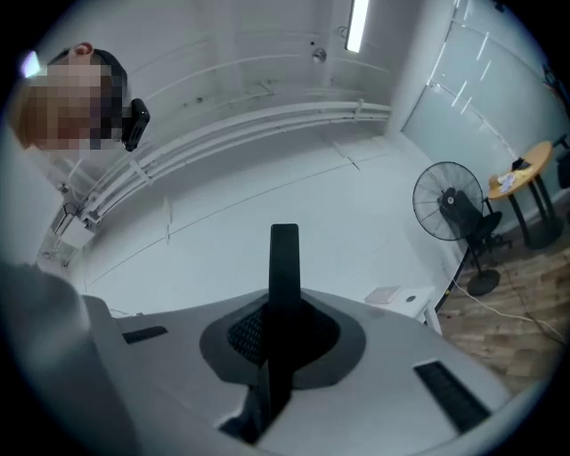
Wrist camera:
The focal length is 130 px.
Let me check the distance from the surface at (x=166, y=189) to the surface at (x=211, y=215). Answer: about 3.4ft
How far apart, point to point, are the surface at (x=384, y=210) and the surface at (x=354, y=115)? Answer: about 5.0ft
Looking at this photo, would you say the surface at (x=369, y=254) is nearer to the camera than the surface at (x=384, y=210)? Answer: yes
Checking: how far is the surface at (x=354, y=115) from my camera right now? Answer: about 5.2ft
What's the z-distance of the surface at (x=354, y=203) from the camera? Answer: about 4.7ft
